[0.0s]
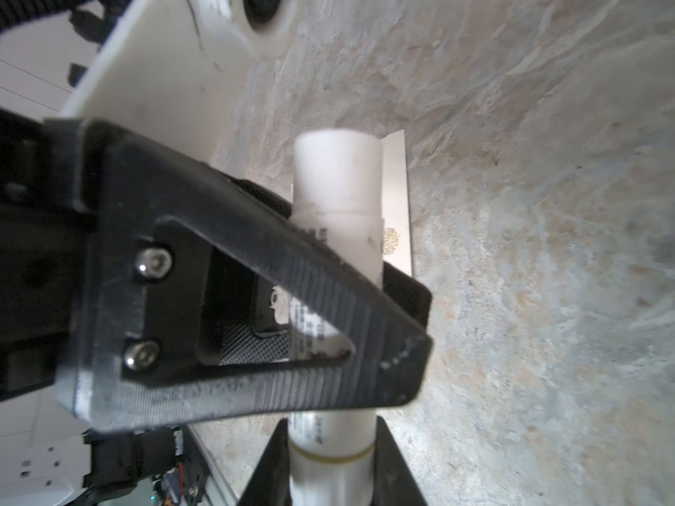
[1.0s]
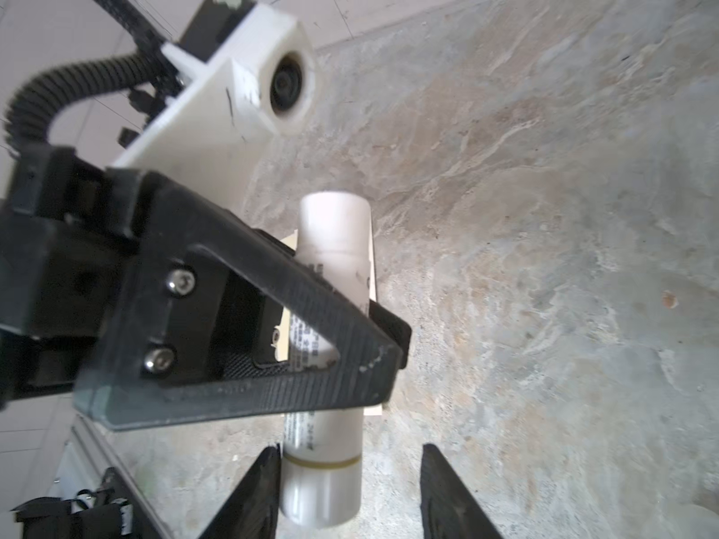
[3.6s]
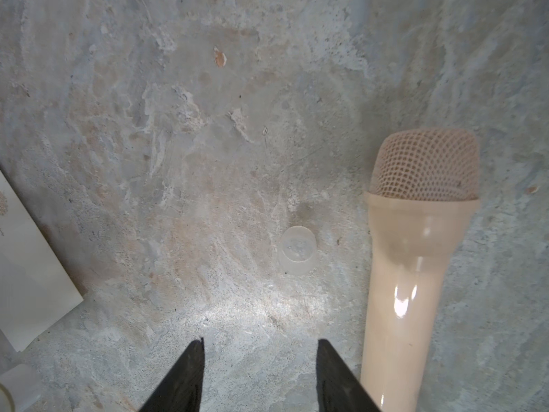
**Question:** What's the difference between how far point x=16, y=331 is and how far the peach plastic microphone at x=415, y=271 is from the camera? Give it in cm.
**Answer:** 8.8

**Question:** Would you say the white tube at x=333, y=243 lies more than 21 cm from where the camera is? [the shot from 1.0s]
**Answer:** No.

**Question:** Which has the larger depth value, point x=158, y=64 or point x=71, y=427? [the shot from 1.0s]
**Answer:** point x=71, y=427

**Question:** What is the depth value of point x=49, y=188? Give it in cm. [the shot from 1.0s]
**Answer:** 7.3

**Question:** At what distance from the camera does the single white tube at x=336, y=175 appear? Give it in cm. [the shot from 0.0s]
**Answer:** 6.8

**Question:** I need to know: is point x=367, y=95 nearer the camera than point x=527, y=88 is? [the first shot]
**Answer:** No.

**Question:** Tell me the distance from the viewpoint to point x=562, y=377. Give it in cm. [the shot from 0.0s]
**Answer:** 18.1

